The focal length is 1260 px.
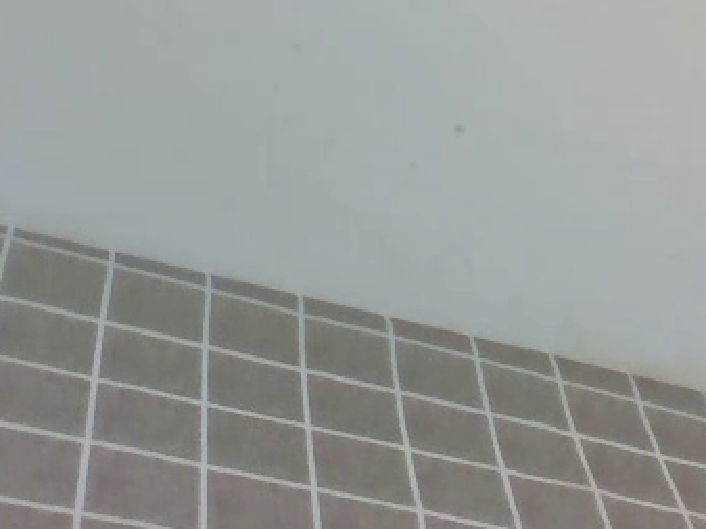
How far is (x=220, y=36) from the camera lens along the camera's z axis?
55.2 centimetres

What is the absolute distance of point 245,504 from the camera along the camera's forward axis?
506mm

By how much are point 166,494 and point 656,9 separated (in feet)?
0.989

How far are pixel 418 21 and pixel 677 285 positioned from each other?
8.43 inches

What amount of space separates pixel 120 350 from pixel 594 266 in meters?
0.250

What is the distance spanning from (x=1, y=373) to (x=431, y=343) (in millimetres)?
229

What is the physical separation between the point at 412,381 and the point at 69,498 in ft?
0.658

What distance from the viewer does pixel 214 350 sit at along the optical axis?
1.903 ft

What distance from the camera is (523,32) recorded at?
568 mm

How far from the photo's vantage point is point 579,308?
0.670m

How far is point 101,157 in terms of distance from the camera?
58.1 centimetres

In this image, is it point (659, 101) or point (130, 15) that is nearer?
point (130, 15)

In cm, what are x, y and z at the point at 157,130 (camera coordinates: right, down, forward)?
(-8.9, -6.1, 57.5)

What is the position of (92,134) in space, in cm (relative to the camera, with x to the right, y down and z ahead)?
(-11.8, -5.9, 57.3)

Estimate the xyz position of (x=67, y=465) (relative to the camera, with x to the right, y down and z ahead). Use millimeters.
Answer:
(-110, 77, 488)

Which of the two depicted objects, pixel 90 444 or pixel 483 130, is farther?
pixel 483 130

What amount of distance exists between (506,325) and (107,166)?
0.227 metres

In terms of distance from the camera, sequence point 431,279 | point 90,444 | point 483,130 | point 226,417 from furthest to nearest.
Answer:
point 431,279, point 483,130, point 226,417, point 90,444

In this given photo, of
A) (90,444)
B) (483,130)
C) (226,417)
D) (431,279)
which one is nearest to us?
(90,444)

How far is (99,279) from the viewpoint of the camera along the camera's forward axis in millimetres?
590

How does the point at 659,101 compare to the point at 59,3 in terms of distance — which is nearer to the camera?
the point at 59,3

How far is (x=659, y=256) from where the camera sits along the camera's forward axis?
2.148 feet

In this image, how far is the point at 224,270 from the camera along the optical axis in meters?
0.627
